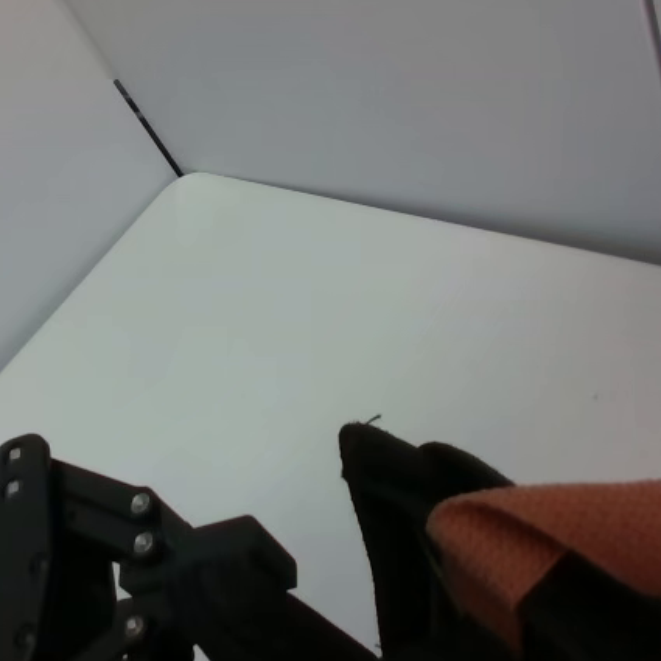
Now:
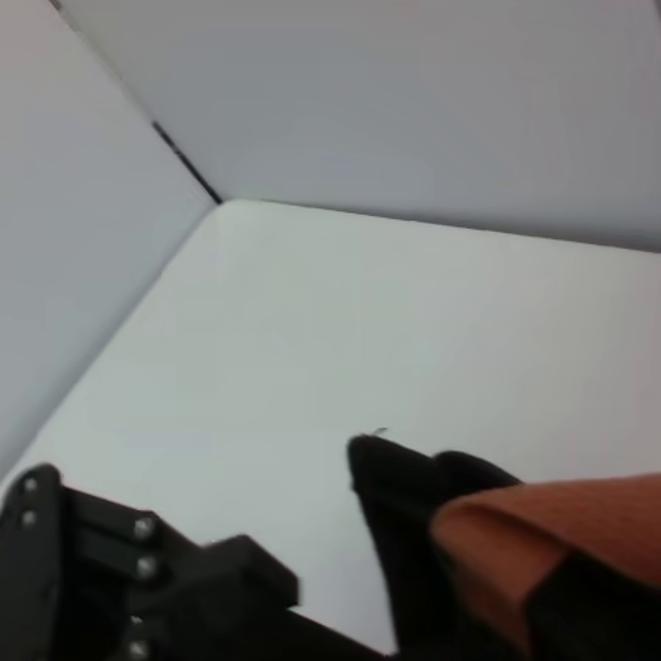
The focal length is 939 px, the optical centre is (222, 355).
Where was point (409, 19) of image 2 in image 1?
[402, 3]
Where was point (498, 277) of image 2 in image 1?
[464, 271]
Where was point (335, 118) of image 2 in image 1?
[312, 98]
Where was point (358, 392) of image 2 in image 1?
[318, 377]
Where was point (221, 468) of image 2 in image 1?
[174, 445]
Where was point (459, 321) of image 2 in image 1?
[423, 312]
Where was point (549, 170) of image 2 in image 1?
[524, 167]
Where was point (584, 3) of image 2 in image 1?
[582, 2]
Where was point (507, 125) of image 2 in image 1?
[488, 119]
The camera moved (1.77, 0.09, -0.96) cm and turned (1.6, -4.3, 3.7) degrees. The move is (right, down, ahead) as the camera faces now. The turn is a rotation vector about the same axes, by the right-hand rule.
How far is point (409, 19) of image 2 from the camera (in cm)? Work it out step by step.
In image 1: (402, 3)
Lens distortion: small
With the camera's turn undone = (402, 3) rotated by (-1.6, 4.3, -3.7) degrees = (451, 14)
Disparity in x = 451 - 409 = 42 px
Pixels from centre = 451 - 222 = 229 px
Depth = (focal length * move right - pixels from centre * move ahead) / disparity = (939 * 1.77 - 229 * (-0.96)) / 42 = (1662.03 - (-219.84)) / 42 = 1881.87 / 42 = 44.8 cm
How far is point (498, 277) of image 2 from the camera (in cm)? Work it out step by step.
In image 1: (464, 271)
Lens distortion: small
With the camera's turn undone = (464, 271) rotated by (-1.6, 4.3, -3.7) degrees = (535, 278)
Disparity in x = 535 - 498 = 37 px
Pixels from centre = 535 - 222 = 313 px
Depth = (focal length * move right - pixels from centre * move ahead) / disparity = (939 * 1.77 - 313 * (-0.96)) / 37 = (1662.03 - (-300.48)) / 37 = 1962.51 / 37 = 53.0 cm
